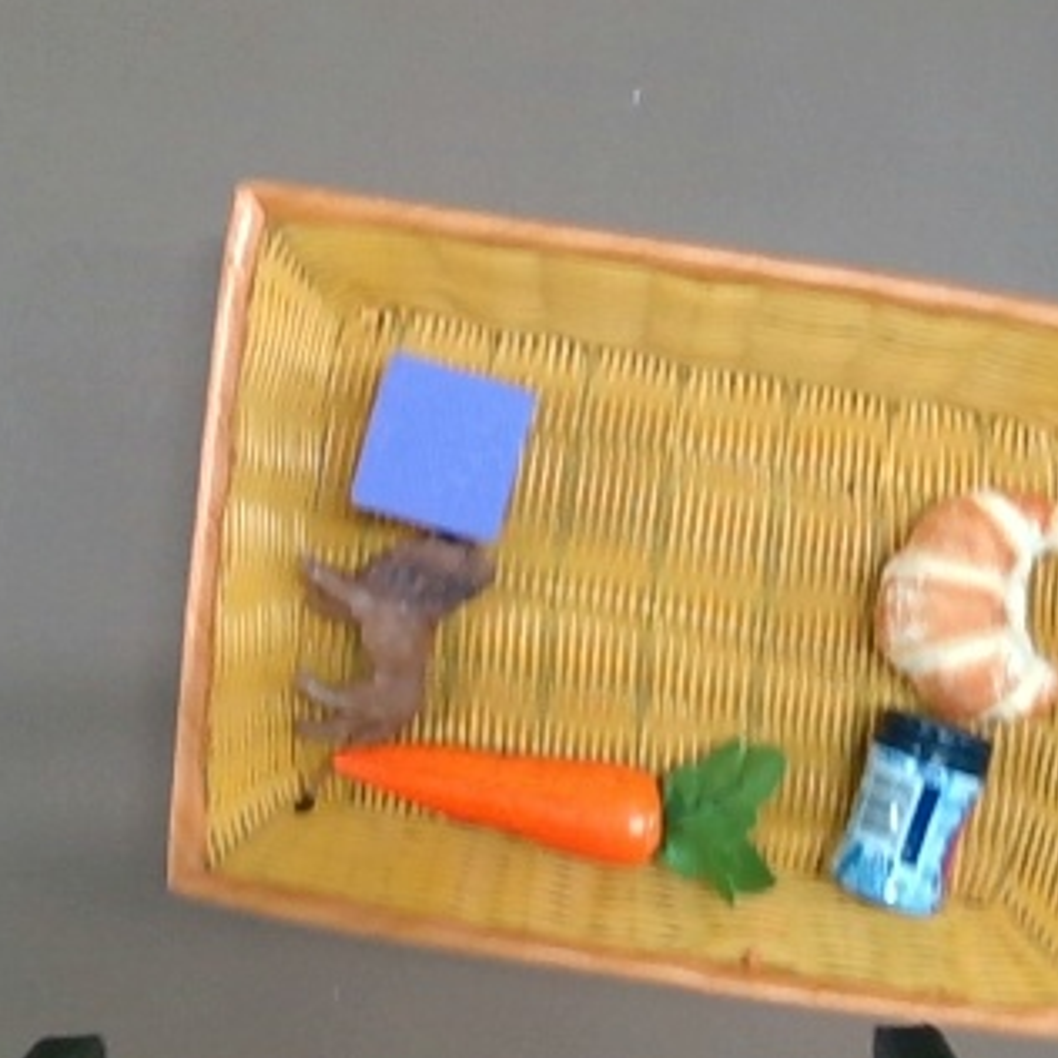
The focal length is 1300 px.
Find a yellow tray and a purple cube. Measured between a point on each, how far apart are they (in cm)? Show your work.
Yellow tray: pixel (751, 423), depth ≈ 56.4 cm
Purple cube: pixel (446, 430), depth ≈ 50.1 cm
Offset across the image ≈ 12.6 cm
Depth offset = 56.4 - 50.1 = 6.3 cm
Distance = √(offset across the image² + depth offset²) = √(12.6² + 6.3²) = 14.1 cm
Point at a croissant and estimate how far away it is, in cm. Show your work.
Position in the image: (952, 621)
Opposite edges: (975, 493), (975, 718)
Apparent span = 718 - 493 = 225 px
Physical span ≈ 9.2 cm
Depth = focal length · physical span / apparent span = 1300 · 9.2 / 225 = 53.2 cm
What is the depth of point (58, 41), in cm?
56.7
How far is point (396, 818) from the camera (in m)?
0.564
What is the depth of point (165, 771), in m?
0.572
